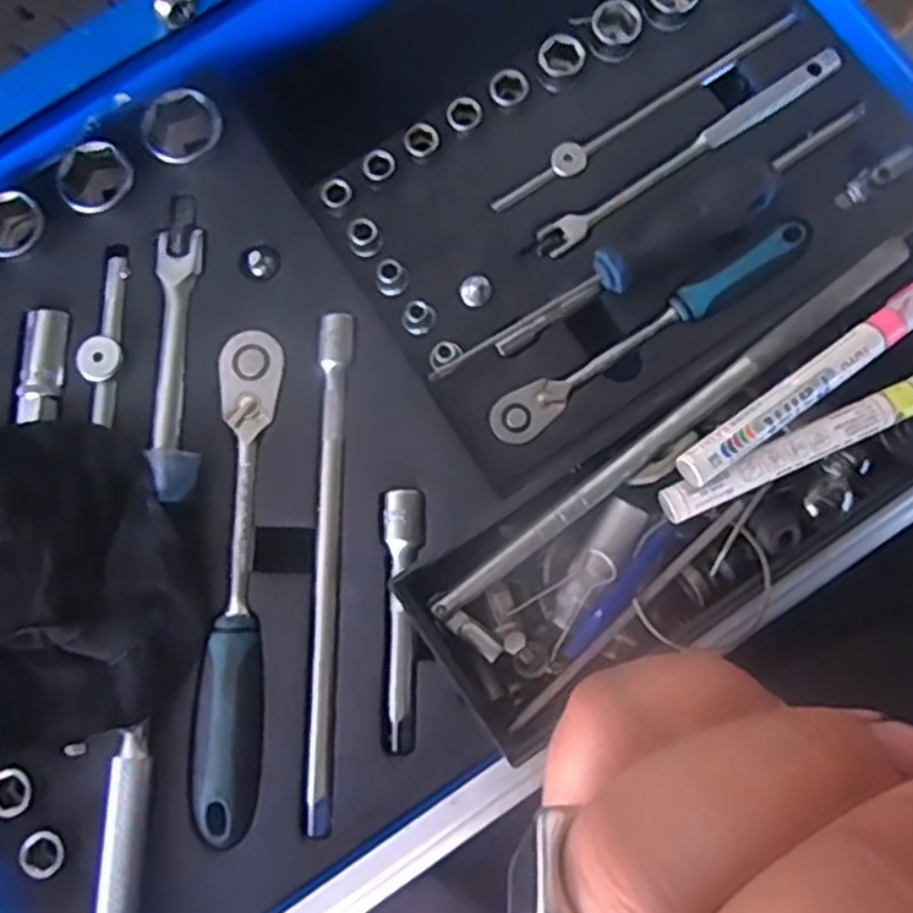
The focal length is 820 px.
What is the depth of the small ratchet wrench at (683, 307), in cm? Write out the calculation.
Edges: (492, 434), (807, 226)
Actual size across the view ≈ 19.1 cm
Size in the image = √((807 - 492)² + (434 - 226)²) = 377 px
Depth = focal length · actual size / size in the image = 820 · 19.1 / 377 = 41.5 cm
